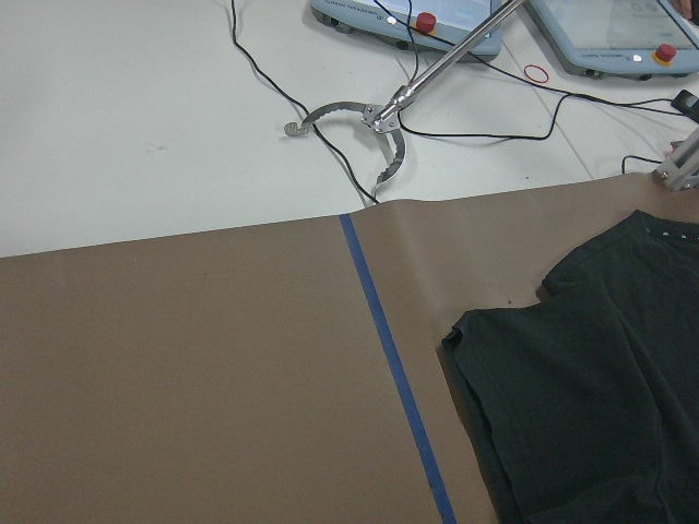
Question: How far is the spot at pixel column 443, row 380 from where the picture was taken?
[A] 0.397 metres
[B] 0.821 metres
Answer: A

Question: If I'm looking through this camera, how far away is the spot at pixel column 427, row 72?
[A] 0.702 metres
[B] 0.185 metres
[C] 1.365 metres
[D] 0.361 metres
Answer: A

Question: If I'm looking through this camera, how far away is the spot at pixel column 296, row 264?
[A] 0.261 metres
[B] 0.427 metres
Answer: B

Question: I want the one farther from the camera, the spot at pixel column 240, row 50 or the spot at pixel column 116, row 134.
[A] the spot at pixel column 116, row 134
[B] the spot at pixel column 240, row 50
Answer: B

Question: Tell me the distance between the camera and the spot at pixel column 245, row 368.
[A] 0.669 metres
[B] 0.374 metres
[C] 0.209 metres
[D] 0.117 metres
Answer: B

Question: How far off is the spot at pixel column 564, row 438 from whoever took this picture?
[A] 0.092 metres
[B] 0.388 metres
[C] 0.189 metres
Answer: B

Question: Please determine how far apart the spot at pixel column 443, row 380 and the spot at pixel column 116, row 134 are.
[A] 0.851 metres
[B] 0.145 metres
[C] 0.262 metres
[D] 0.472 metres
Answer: D

